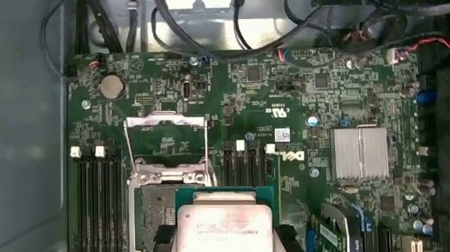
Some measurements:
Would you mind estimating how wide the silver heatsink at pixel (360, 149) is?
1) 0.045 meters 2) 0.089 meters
1)
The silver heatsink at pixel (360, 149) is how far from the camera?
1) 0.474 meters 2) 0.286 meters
2)
